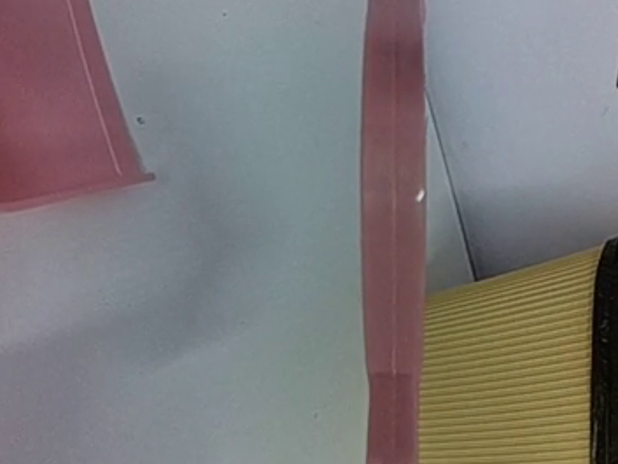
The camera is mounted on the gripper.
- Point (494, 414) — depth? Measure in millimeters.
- 350 millimeters
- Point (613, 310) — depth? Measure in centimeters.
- 31.7 centimeters
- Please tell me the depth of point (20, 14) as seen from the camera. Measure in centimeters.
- 25.1 centimeters
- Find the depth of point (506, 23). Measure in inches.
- 23.1 inches
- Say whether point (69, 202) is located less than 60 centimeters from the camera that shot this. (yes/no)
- yes
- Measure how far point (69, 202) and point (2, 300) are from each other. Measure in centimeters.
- 5.7 centimeters
